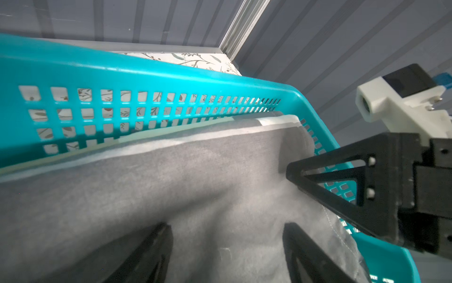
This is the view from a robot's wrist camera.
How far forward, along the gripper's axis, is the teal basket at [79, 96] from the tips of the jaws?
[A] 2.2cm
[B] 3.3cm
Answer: B
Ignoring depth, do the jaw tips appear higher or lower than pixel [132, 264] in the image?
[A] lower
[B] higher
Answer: B
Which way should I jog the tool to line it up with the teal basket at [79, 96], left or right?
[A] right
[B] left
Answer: B
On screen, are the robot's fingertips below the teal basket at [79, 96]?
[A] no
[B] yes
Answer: B
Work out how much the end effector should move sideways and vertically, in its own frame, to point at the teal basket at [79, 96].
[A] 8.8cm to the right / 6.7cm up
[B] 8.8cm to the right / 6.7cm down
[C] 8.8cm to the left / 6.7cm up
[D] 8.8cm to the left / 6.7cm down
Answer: C
